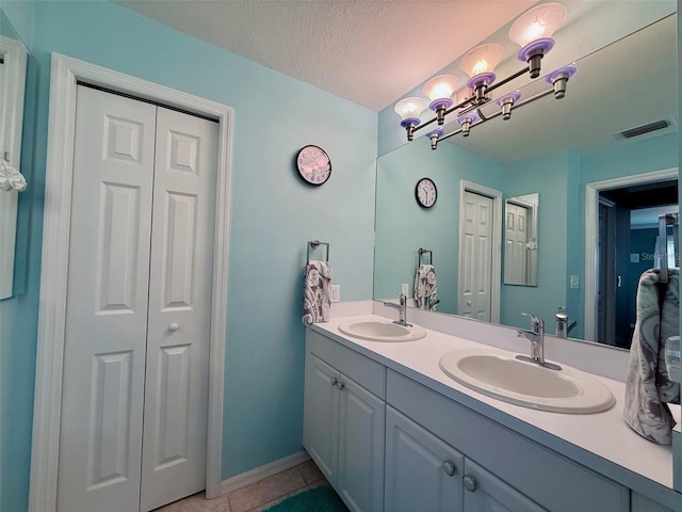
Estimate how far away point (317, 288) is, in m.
1.575
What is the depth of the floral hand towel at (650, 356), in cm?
60.2
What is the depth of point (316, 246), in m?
1.655
